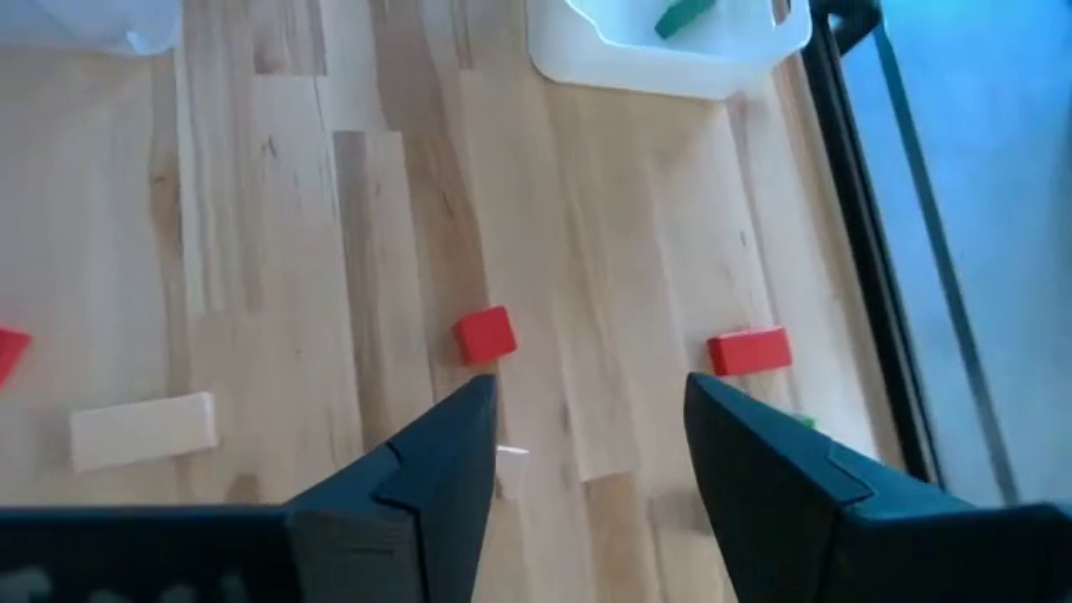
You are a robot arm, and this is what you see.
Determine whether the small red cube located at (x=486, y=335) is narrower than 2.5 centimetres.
no
